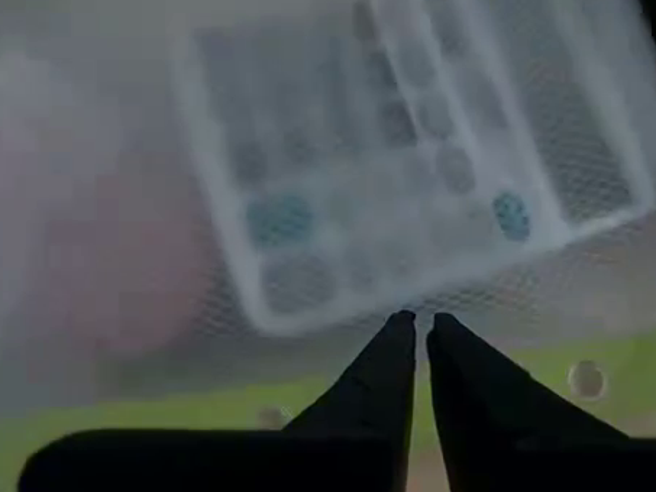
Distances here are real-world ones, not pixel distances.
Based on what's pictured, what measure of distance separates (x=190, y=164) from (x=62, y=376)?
101 millimetres

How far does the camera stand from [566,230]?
183 mm

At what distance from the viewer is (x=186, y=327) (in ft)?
0.655

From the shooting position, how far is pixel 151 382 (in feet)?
0.643

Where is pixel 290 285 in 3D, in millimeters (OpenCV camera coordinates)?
(-15, 16, 194)

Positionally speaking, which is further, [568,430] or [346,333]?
[346,333]

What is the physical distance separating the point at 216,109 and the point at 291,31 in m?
0.048

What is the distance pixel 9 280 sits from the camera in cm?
20.7

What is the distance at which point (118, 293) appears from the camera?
0.204 metres

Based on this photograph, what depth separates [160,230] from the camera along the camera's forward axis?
0.209 meters

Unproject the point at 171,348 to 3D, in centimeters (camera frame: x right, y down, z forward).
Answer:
(-6.3, 4.2, 19.8)

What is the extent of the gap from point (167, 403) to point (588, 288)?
0.174m

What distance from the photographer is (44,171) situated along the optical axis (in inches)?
8.52

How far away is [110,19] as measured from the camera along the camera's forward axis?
0.231m

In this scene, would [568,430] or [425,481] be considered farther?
[425,481]

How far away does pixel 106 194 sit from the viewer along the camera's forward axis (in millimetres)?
213

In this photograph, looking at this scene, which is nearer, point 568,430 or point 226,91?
point 568,430

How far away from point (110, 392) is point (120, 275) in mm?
47

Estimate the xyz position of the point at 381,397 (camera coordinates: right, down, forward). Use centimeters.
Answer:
(0.8, 2.2, 6.7)

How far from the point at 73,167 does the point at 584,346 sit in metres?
0.227

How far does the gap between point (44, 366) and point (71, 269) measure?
4.0 cm
